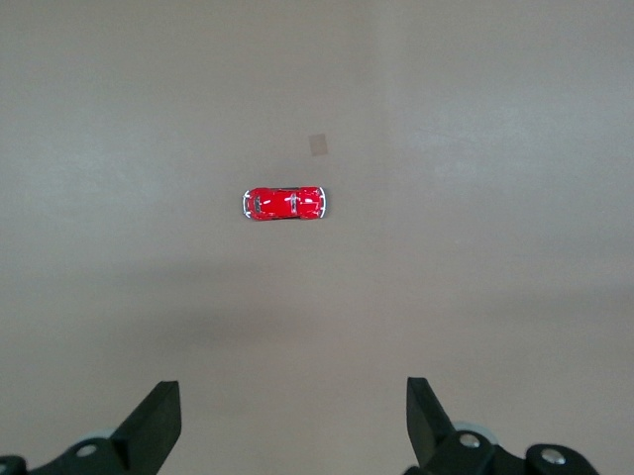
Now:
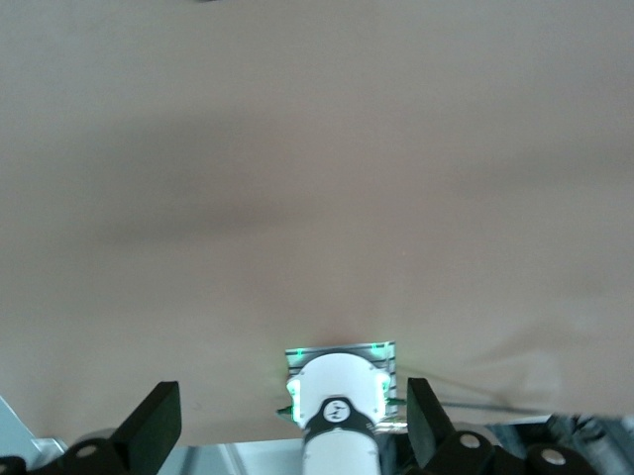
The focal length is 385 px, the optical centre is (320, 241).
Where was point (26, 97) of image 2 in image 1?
[107, 274]
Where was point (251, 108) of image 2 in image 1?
[284, 299]
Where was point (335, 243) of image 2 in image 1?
[344, 425]
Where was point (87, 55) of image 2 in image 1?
[164, 249]
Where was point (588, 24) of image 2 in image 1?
[551, 261]
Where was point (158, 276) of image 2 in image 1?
hidden
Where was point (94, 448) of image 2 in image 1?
on the gripper
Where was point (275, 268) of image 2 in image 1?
[285, 445]
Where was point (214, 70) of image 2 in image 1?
[260, 268]
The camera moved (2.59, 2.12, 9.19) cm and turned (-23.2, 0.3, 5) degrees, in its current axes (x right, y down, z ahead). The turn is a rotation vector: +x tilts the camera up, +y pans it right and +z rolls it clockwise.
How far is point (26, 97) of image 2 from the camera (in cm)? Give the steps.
Match in image 1: (107, 274)
Lens distortion: small
Corrected for the turn = (107, 274) rotated by (23.2, -0.3, -5) degrees = (93, 134)
Disparity in x = 93 − 26 = 67 px
Pixels from centre = 93 − 320 = -227 px
Depth = (focal length × move right − pixels from centre × move ahead) / disparity = (385 × 2.59 − (-227) × 9.19) / 67 = (997.15 − (-2086.13)) / 67 = 3083.28 / 67 = 46.0 cm
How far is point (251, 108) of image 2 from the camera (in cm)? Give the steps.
Match in image 1: (284, 299)
Lens distortion: small
Corrected for the turn = (284, 299) rotated by (23.2, -0.3, -5) degrees = (280, 144)
Disparity in y = 144 − 108 = 36 px
Pixels from centre = 144 − 241 = -97 px
Depth = (focal length × move down − pixels from centre × move ahead) / disparity = (385 × 2.12 − (-97) × 9.19) / 36 = (816.2 − (-891.43)) / 36 = 1707.63 / 36 = 47.4 cm
